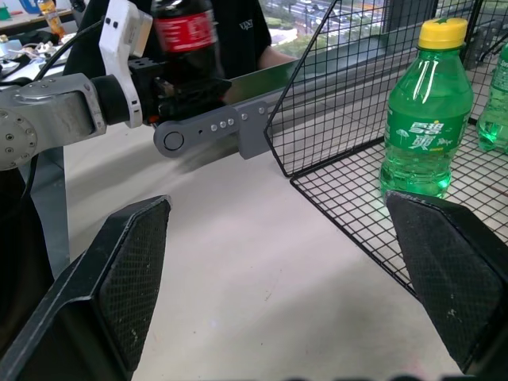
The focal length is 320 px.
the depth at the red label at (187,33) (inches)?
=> That's 11.7 inches.
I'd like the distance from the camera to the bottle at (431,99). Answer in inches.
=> Its depth is about 9.0 inches.
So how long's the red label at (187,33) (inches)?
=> It measures roughly 2.1 inches.
